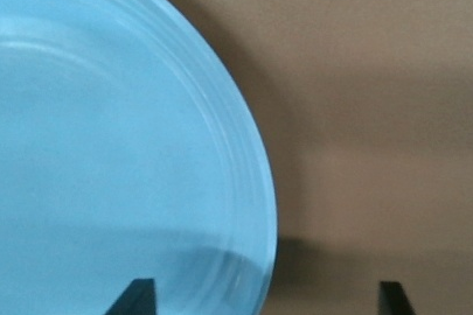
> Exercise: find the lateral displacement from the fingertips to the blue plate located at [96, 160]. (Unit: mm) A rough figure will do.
left: 66 millimeters
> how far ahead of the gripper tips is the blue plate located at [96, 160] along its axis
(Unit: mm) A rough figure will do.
13 millimeters
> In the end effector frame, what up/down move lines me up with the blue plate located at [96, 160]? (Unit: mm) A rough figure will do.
up: 49 millimeters
